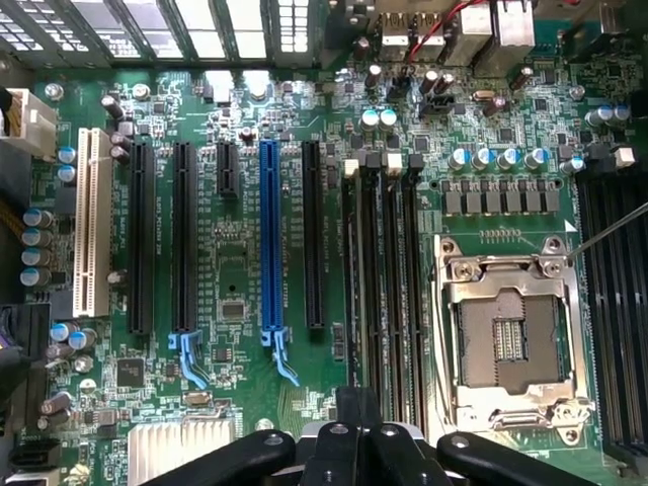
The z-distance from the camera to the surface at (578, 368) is 0.196 meters.
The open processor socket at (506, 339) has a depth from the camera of 0.195 meters.
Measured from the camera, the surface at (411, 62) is 0.207 meters away.
